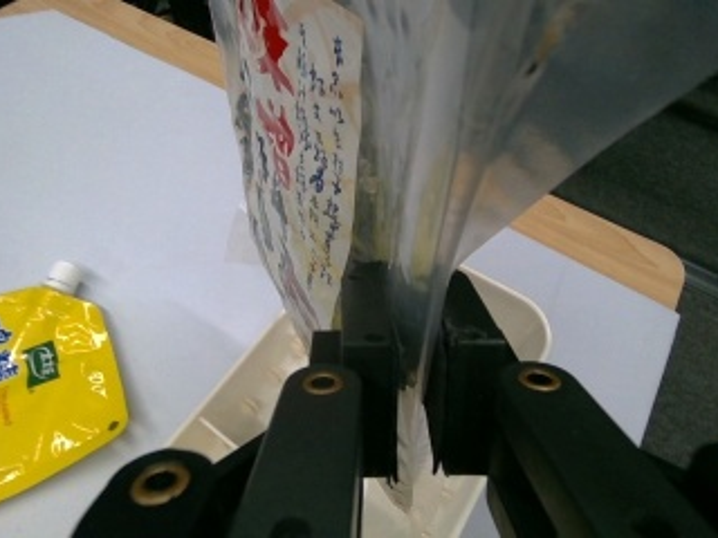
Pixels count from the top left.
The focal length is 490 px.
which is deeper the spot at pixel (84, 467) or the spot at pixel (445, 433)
The spot at pixel (84, 467)
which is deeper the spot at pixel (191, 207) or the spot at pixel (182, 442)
The spot at pixel (191, 207)
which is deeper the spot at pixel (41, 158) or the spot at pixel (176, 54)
The spot at pixel (176, 54)
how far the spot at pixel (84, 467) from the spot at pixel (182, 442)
Approximately 8.4 cm
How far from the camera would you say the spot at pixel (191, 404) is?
Approximately 32.0 cm
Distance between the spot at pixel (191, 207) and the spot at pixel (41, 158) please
Approximately 15.3 cm
